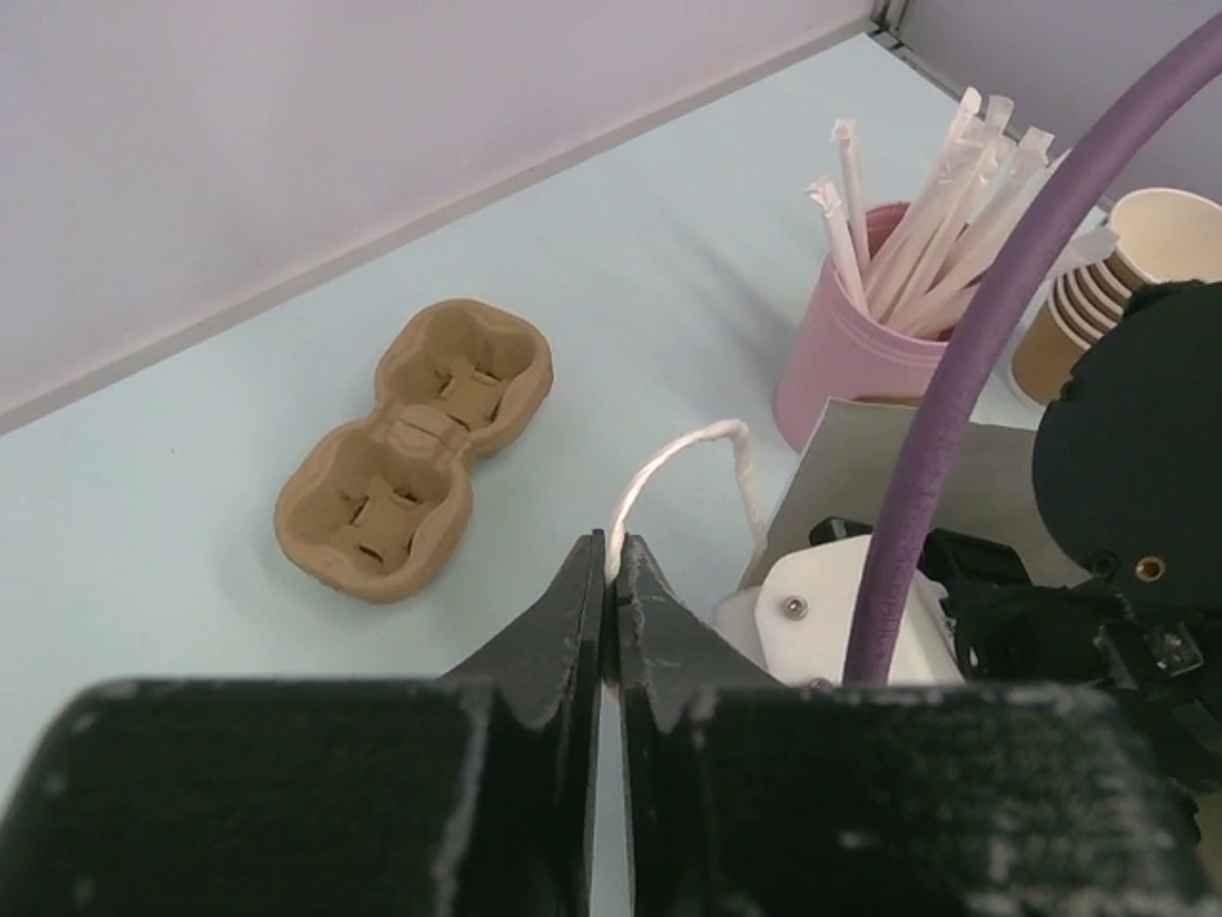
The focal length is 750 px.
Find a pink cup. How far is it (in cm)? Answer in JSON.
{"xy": [846, 358], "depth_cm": 44.2}
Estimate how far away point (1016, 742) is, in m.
0.03
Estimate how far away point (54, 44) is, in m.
0.41
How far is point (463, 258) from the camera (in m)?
0.62
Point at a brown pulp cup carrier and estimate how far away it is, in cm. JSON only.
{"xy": [375, 507], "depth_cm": 49.2}
